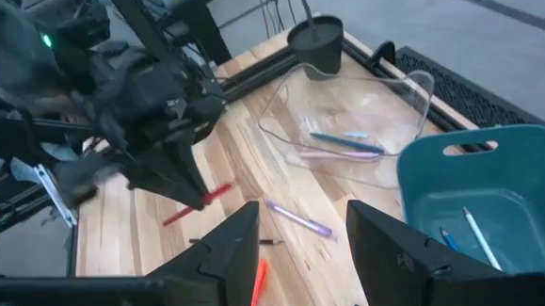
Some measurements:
Query: How much more must the gripper move forward for its fingers to be level with the teal bin at (499, 195)? Round it.
Result: Approximately 28 centimetres
Query: sideways offset the purple pen at (307, 223) vs gripper
Round it.
Result: Right: 4 centimetres
Query: How far laterally do the gripper fingers have to travel to be aligned with the teal bin at (499, 195)? Round it.
Result: Right: 30 centimetres
Query: how far forward along the approach axis is the purple pen at (307, 223) relative to the finger tips
Round it.
Result: Approximately 33 centimetres
